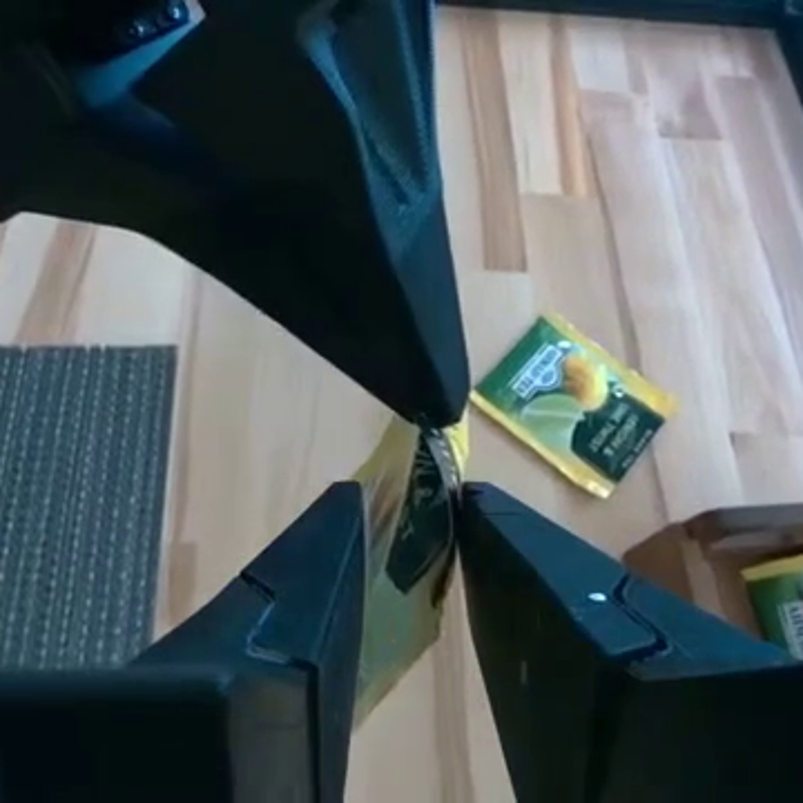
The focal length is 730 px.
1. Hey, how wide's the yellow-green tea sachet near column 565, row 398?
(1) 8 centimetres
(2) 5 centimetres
1
